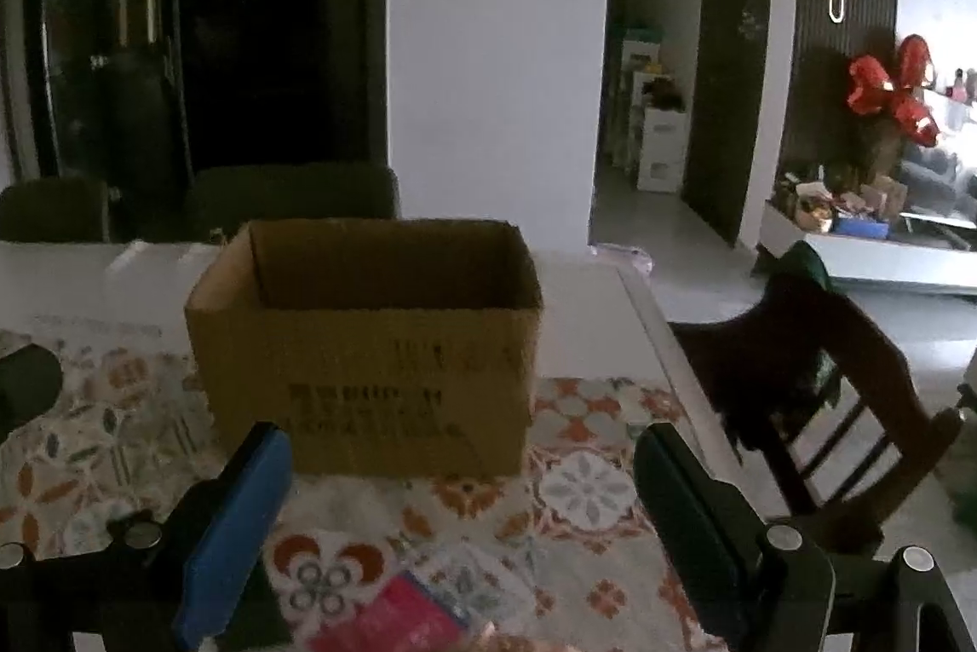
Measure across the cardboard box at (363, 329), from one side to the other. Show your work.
True span: about 20.2 cm
Edges: (362, 474), (364, 220)
Span in pixels = sqrt((364 - 362)^2 + (474 - 220)^2) = 254 px
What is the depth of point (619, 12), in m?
3.780
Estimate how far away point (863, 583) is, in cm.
5.8
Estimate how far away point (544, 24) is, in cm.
127.4
